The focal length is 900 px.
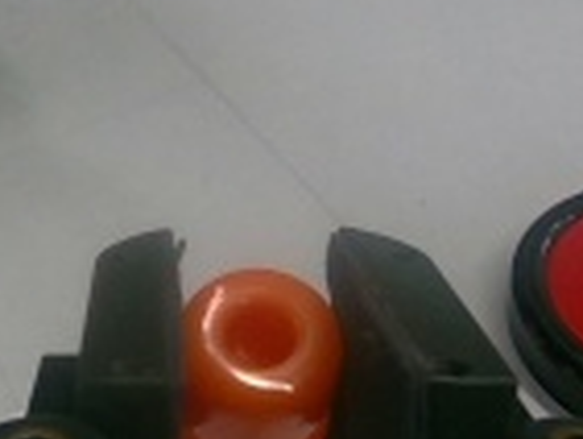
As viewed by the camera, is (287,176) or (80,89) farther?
(80,89)

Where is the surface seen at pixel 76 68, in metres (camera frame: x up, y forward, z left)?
(0.050, 0.292, 0.071)

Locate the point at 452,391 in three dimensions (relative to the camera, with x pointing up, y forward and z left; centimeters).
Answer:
(-1.4, 7.4, -1.3)

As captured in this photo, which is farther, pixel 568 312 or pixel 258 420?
pixel 568 312

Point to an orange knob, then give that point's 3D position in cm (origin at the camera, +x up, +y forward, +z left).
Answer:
(254, 399), at (-1.8, 8.9, 0.4)

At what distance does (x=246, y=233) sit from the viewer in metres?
0.23

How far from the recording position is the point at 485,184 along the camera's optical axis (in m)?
0.24

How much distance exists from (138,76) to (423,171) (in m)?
0.10

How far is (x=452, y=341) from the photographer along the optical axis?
0.08m

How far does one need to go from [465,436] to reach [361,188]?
0.17m

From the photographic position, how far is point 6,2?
32.4cm

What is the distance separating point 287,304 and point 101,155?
175 mm

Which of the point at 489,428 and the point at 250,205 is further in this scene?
the point at 250,205

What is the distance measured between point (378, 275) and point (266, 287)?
0.01 metres

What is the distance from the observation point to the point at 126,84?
284 mm

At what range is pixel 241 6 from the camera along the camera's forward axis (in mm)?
313

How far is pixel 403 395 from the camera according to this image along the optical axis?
76 mm

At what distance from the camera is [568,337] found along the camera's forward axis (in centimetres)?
18.9
